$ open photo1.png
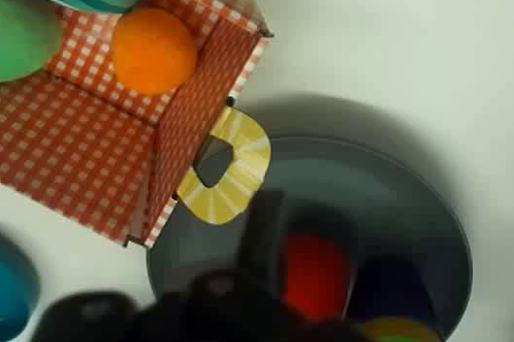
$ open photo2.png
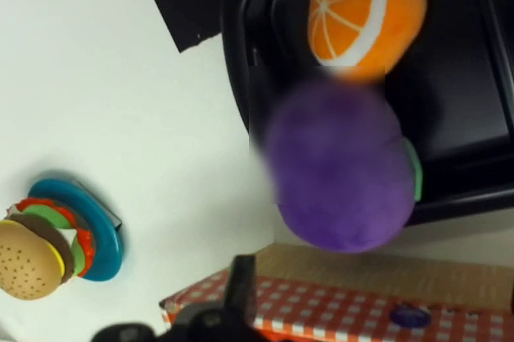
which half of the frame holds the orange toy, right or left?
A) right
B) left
A) right
